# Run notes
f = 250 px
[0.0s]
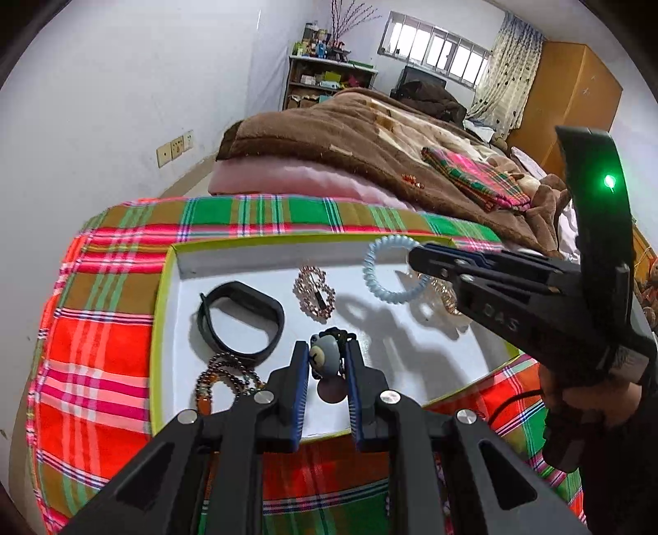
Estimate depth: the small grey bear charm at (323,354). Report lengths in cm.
11.2 centimetres
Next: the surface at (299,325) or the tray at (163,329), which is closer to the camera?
the tray at (163,329)
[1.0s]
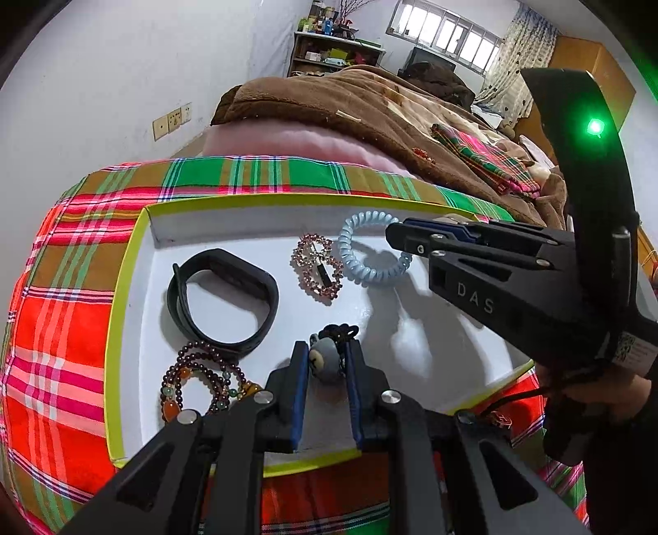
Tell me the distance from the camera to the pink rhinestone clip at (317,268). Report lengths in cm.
16.4 centimetres
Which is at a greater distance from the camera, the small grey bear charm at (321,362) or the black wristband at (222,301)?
the black wristband
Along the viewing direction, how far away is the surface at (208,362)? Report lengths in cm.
11.8 centimetres
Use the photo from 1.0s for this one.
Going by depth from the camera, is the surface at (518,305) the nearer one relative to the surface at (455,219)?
yes
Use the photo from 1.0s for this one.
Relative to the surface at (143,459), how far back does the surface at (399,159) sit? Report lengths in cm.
31.5 centimetres
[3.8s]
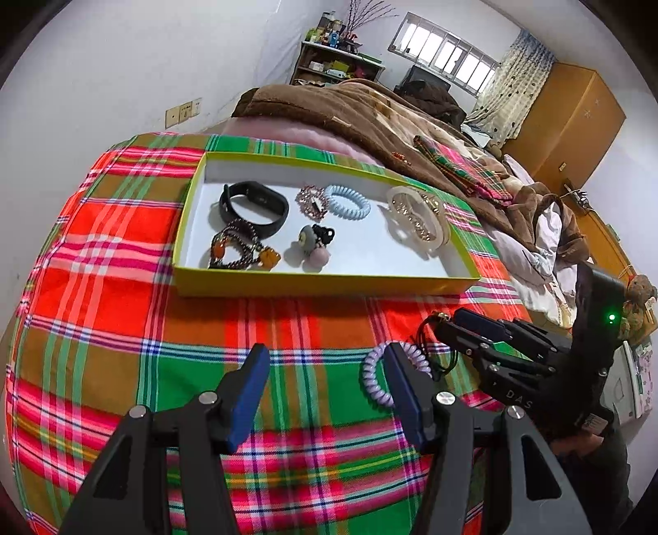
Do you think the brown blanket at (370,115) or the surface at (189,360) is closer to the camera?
the surface at (189,360)
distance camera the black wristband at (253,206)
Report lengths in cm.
22.6 centimetres
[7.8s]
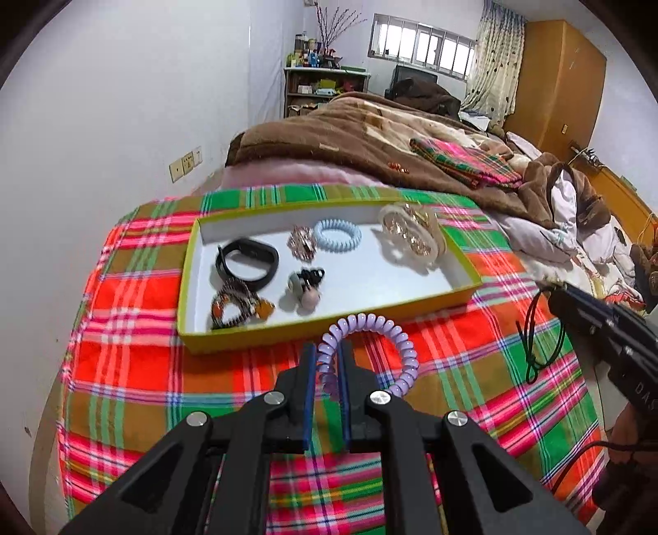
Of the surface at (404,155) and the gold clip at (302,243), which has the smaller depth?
the gold clip at (302,243)
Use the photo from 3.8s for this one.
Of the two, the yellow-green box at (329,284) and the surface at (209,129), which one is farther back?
the surface at (209,129)
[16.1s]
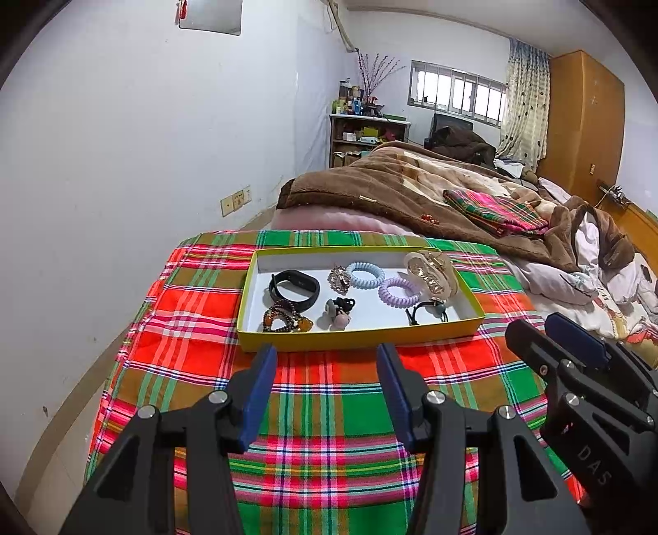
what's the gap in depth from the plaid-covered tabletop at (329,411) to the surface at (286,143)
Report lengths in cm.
130.5 centimetres
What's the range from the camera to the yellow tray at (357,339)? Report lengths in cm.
24.9 centimetres
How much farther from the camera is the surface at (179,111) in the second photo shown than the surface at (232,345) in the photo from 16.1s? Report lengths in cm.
52.1 centimetres
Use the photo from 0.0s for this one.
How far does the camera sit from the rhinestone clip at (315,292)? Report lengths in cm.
20.7 centimetres
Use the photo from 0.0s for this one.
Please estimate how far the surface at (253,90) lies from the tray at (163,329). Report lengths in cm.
176.2 centimetres
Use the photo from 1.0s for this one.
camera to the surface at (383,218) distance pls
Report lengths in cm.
18.8 centimetres
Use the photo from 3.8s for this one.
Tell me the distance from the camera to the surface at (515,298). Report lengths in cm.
29.9 centimetres
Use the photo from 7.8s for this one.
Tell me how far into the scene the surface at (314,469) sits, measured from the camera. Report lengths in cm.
13.8 centimetres
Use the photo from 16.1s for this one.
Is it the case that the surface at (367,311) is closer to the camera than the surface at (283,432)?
no
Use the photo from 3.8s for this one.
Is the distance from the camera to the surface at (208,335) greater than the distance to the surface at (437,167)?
no
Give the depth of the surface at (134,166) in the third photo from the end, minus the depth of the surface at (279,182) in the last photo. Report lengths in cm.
-137.8 centimetres
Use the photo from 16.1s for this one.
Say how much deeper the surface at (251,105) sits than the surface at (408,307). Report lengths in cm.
75.0 centimetres
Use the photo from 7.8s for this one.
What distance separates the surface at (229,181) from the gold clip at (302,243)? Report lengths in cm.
33.5 centimetres
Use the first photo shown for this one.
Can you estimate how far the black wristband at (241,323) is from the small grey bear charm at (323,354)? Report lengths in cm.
9.2 centimetres
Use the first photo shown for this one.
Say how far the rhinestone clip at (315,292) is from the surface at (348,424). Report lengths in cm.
10.6 centimetres
